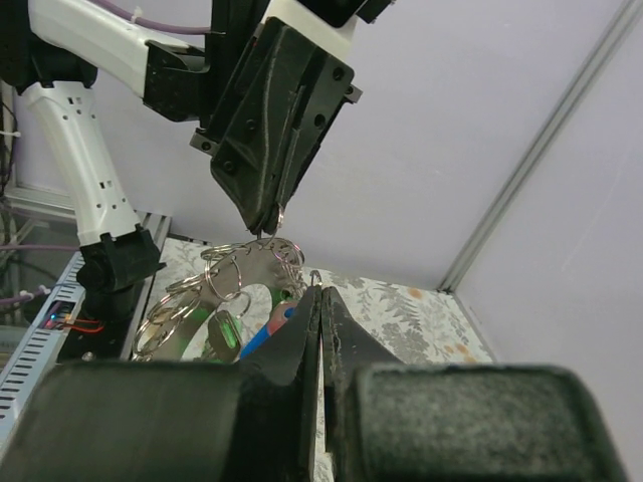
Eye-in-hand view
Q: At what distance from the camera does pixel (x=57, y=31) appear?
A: 400mm.
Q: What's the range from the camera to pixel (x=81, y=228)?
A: 492mm.
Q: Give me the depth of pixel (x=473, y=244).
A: 997mm.
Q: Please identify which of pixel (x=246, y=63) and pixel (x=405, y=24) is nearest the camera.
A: Pixel (x=246, y=63).
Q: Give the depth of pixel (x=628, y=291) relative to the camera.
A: 649mm.
